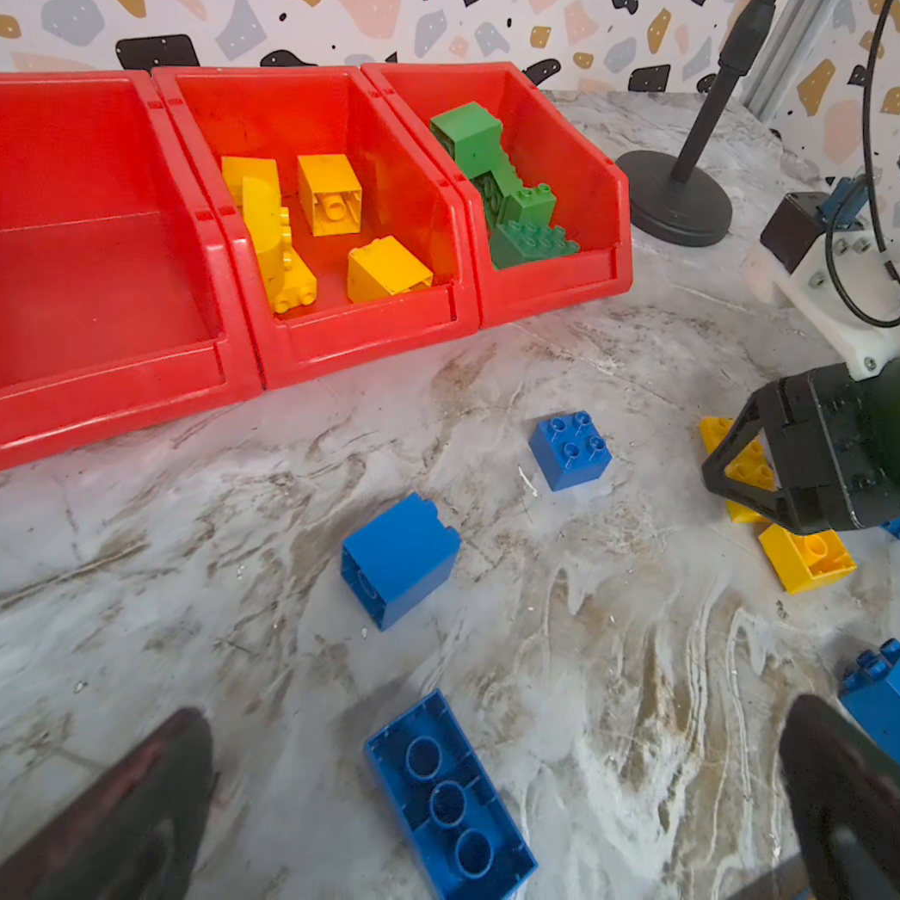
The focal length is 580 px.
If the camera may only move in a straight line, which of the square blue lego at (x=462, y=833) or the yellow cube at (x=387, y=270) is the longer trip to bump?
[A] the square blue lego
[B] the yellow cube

B

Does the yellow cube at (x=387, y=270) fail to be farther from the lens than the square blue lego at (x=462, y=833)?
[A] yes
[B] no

B

